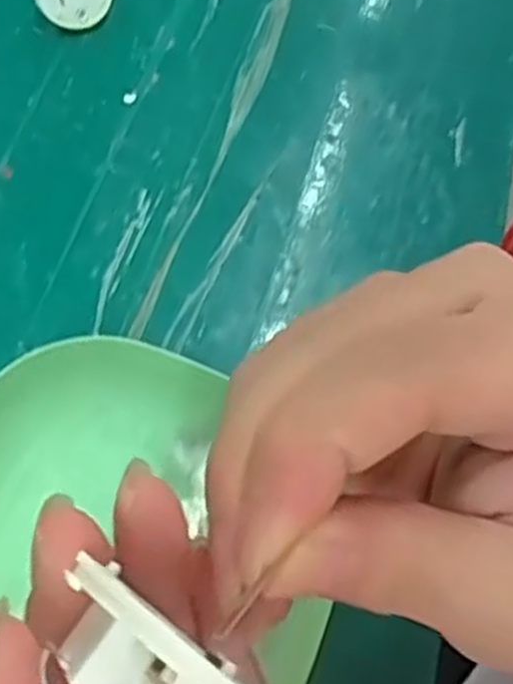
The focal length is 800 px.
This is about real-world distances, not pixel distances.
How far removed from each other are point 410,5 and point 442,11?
0.018 m

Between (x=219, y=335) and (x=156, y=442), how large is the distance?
5.3 cm

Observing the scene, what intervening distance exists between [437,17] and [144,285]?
0.226 m

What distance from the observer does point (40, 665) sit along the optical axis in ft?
0.390

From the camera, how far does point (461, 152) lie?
0.382 m

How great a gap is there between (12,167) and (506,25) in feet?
0.876

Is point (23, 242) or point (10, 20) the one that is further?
point (10, 20)

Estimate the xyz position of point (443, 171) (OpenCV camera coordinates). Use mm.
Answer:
(89, -82, 376)

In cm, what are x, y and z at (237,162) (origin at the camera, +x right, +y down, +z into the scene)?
(-0.9, -8.6, 37.4)

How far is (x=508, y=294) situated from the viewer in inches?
6.21

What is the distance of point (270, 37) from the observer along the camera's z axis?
1.311 feet

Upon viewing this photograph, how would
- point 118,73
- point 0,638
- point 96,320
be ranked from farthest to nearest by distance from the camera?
1. point 118,73
2. point 96,320
3. point 0,638

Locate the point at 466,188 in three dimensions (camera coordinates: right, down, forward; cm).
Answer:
(9.9, -7.3, 37.7)

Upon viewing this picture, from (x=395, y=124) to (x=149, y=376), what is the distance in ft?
0.592

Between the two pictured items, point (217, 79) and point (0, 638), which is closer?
point (0, 638)

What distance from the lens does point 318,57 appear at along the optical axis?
1.325 feet

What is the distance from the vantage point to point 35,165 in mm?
364

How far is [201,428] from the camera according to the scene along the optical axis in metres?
0.314

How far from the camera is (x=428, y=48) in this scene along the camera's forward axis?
16.03 inches

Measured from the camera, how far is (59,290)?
0.340m

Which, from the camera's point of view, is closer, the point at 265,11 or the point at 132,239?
the point at 132,239

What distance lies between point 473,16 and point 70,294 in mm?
263

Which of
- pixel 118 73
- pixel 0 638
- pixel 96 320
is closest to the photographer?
pixel 0 638
